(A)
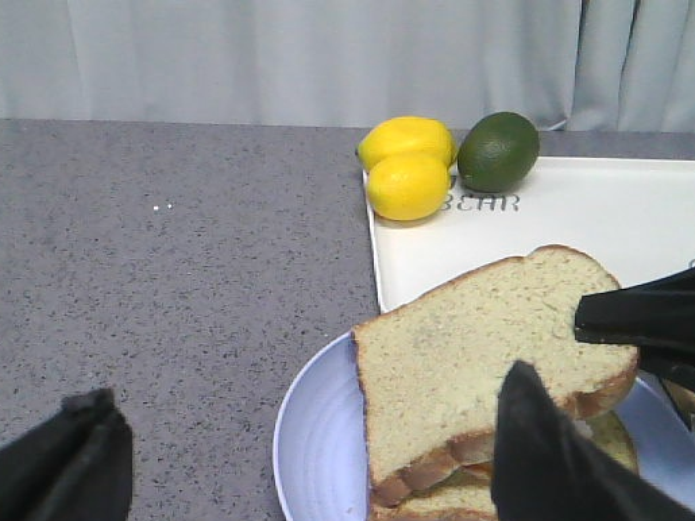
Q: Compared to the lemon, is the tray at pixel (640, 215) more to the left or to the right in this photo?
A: Right.
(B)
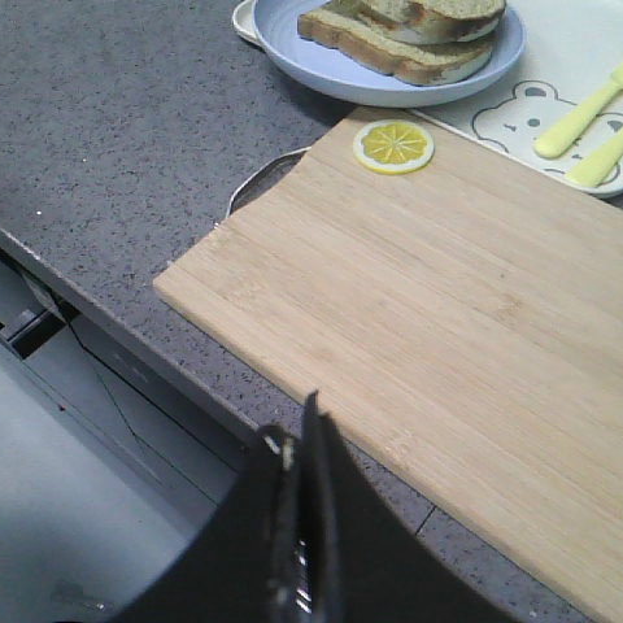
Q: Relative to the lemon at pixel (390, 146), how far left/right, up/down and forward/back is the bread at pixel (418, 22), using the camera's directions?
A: Right 2.3 cm, up 9.5 cm and forward 1.5 cm.
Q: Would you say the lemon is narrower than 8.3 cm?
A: Yep.
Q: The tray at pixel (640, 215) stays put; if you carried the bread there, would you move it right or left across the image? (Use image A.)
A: Right.
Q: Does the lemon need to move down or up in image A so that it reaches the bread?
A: Down.
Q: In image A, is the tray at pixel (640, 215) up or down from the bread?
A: Up.
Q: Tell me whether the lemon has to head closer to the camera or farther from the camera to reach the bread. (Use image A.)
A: Closer.
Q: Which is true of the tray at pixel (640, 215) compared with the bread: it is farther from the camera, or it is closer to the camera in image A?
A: Farther.
